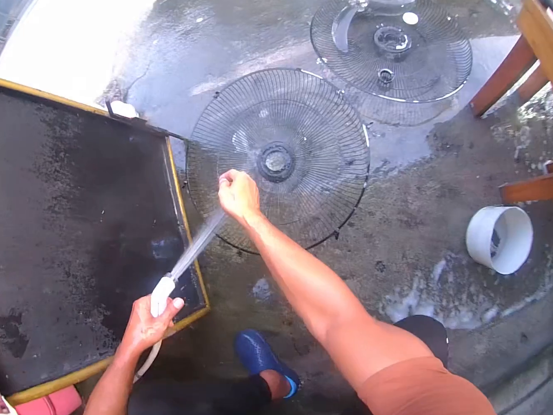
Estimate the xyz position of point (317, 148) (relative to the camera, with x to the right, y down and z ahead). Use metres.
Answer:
(0.113, -0.158, 0.683)

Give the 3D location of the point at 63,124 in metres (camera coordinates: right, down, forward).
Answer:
(-0.451, -0.175, 0.388)

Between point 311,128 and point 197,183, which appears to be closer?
point 311,128

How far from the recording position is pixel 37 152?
324 mm

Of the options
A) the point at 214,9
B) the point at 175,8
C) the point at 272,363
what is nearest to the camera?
the point at 272,363

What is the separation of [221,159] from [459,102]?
78.0 cm

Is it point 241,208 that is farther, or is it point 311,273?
point 241,208

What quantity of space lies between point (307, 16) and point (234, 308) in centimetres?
100.8

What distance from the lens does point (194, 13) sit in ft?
3.003

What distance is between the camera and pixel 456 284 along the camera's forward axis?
1.836 feet

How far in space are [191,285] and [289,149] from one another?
1.561 feet

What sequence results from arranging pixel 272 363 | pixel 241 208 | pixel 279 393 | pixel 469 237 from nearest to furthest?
1. pixel 241 208
2. pixel 469 237
3. pixel 279 393
4. pixel 272 363

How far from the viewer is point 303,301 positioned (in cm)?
36.1

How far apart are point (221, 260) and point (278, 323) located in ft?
0.853

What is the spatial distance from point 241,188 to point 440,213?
1.705 ft

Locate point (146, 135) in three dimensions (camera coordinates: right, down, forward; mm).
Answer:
(-367, -205, 646)

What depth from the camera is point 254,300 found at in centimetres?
71.9

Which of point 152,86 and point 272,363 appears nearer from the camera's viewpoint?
point 272,363

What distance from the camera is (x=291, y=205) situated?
2.300 feet

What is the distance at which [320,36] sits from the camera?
67.8 cm

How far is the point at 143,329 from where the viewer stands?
366 millimetres

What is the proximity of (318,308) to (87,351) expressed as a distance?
1.366 ft

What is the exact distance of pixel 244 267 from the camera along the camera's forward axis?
74.1cm
